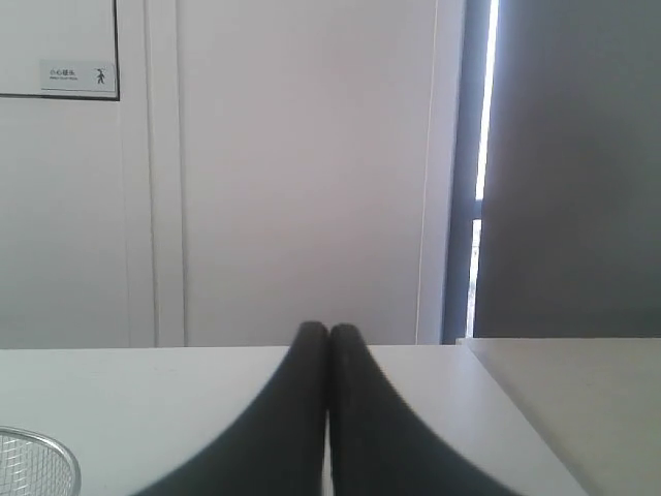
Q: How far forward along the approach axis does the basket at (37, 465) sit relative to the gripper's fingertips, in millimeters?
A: 216 millimeters
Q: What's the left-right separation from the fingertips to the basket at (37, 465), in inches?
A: left by 9.0 inches
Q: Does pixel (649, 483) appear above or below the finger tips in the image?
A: below
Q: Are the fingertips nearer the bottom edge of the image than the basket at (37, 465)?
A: no
